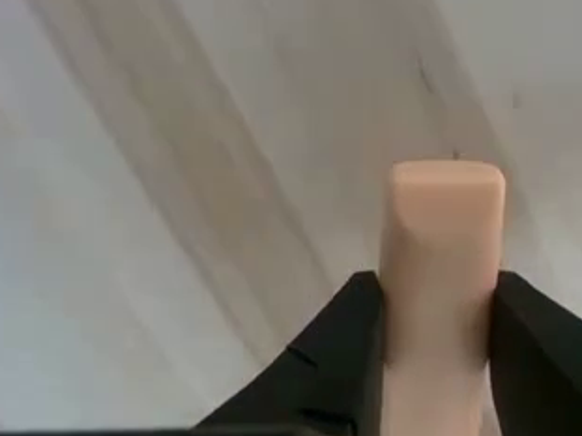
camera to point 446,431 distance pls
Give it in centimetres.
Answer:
10.4 centimetres
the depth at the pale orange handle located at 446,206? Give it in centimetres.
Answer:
9.1 centimetres
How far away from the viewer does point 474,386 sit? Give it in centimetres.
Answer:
10.1 centimetres
